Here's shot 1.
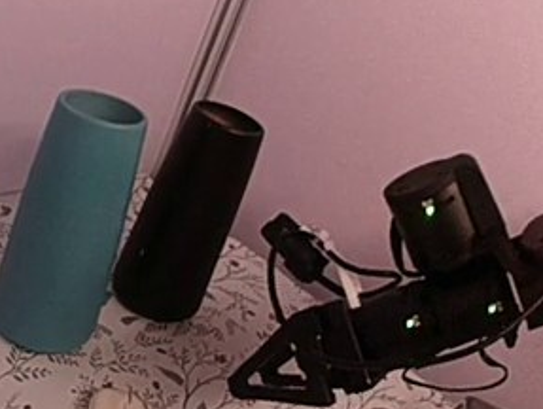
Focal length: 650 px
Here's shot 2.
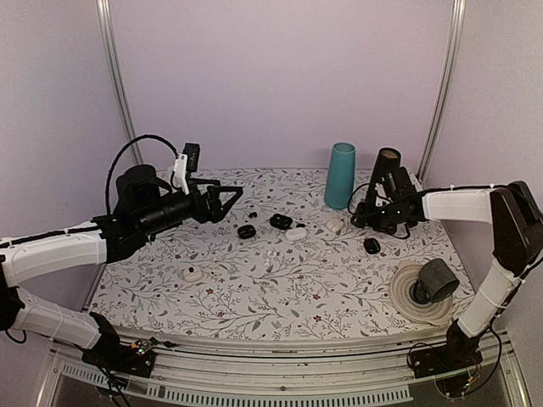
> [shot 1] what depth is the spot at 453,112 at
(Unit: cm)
approximately 76.1 centimeters
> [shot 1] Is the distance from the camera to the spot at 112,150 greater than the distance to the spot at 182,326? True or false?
false
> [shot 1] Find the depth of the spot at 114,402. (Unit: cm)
approximately 47.7 centimeters
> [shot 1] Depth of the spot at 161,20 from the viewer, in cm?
approximately 79.5 centimeters
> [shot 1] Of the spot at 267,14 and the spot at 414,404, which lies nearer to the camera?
the spot at 414,404
